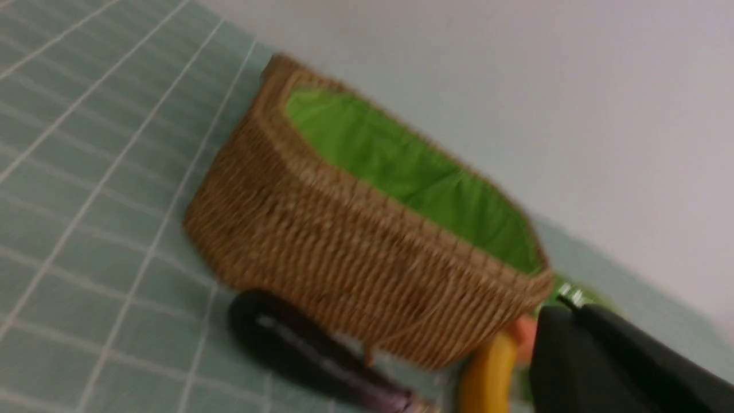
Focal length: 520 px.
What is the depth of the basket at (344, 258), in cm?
36.9
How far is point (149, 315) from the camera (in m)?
0.322
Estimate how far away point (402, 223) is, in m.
0.334
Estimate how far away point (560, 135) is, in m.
0.766
